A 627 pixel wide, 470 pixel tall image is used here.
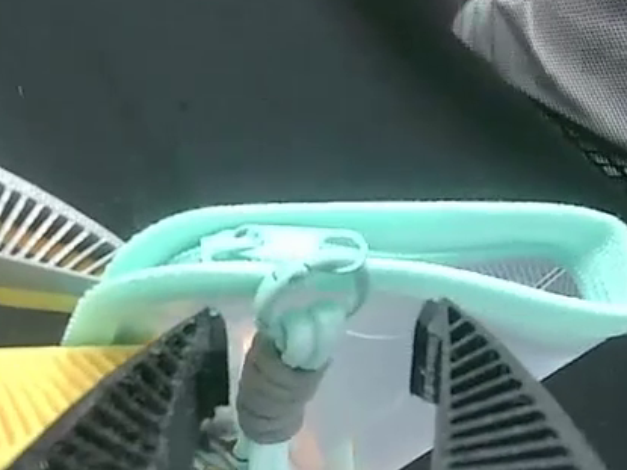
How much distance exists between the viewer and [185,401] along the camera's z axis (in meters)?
0.11

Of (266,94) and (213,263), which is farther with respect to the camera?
(266,94)

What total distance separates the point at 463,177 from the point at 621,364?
0.15m

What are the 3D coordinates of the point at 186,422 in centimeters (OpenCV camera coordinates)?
(-2.0, 3.0, 10.8)

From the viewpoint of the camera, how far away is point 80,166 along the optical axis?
39.5cm

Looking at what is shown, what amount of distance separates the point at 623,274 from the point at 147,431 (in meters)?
0.14

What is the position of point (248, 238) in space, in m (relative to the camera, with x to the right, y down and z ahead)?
(-0.013, 0.001, 0.133)

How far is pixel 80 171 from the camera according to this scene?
392 millimetres

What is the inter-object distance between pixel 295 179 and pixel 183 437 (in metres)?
0.34

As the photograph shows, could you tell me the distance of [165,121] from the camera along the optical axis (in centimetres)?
43.3

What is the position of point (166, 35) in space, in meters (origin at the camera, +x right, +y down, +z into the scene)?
(-0.104, -0.141, 0.482)

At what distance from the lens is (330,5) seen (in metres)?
0.56

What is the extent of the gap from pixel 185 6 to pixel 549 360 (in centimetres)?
41.2

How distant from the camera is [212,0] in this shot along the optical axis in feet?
1.70

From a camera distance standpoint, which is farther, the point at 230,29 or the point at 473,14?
the point at 473,14

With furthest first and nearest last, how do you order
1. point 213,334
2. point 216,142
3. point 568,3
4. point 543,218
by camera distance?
1. point 568,3
2. point 216,142
3. point 543,218
4. point 213,334

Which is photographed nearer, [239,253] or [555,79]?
[239,253]

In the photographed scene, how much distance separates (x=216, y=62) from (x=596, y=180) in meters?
0.29

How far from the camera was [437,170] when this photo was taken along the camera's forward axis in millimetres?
476

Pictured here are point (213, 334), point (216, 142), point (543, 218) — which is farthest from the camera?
point (216, 142)

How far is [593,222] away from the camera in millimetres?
184

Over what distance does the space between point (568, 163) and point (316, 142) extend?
0.646ft

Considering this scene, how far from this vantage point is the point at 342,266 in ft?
0.42
